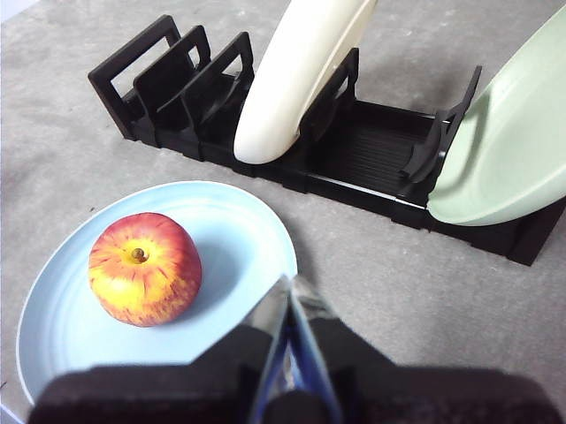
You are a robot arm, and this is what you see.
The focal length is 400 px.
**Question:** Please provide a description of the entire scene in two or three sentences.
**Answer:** A red and yellow apple rests on a light blue plate, which lies on a mottled grey surface. Behind it stands a black rack holding a cream-coloured dish and a pale green dish. The dark, blurred fingers of a gripper are visible at the bottom edge of the view.

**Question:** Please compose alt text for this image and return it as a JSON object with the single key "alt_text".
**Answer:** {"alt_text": "A red and yellow apple on a light blue plate in front of a black dish rack, seen from above a gripper."}

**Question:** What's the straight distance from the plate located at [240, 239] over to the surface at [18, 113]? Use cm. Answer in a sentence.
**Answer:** It comes to 36.6 centimetres.

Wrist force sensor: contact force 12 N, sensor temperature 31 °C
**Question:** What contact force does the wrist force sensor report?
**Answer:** The wrist force sensor reports a contact force of 12 N.

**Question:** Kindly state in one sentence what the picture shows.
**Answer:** The picture shows an apple on a light blue plate beside a black rack holding two dishes, with a gripper in the foreground.

